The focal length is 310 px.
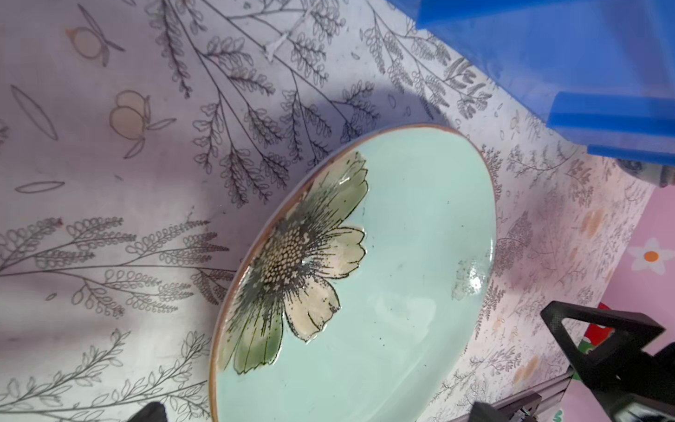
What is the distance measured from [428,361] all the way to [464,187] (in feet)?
0.393

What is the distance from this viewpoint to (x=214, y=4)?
0.342 feet

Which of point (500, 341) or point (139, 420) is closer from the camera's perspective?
point (139, 420)

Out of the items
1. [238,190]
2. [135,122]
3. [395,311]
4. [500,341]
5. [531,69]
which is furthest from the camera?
[500,341]

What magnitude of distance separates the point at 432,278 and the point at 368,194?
8.9 centimetres

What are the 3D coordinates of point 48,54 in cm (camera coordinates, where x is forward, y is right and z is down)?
(8.3, -7.7, -3.9)

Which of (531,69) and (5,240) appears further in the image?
(531,69)

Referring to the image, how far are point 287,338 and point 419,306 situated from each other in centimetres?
10.1

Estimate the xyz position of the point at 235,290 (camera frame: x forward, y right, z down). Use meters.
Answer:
(0.105, -0.036, 0.026)

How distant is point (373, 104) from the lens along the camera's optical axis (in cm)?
15.4

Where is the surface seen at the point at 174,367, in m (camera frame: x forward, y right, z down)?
(0.123, -0.069, 0.062)

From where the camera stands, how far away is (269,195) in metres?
0.131

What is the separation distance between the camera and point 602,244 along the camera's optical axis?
0.485 meters

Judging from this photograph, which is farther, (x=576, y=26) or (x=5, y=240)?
(x=576, y=26)

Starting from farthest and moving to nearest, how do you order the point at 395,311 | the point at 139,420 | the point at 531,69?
the point at 395,311 > the point at 531,69 > the point at 139,420

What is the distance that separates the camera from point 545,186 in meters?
0.301

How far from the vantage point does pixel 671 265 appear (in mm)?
589

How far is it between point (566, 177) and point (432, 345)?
22.1 cm

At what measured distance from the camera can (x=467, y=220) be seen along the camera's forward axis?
0.196m

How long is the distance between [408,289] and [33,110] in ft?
0.609

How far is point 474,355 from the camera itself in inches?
12.26

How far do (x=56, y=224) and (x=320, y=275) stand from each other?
100mm

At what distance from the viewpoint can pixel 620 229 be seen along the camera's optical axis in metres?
0.525
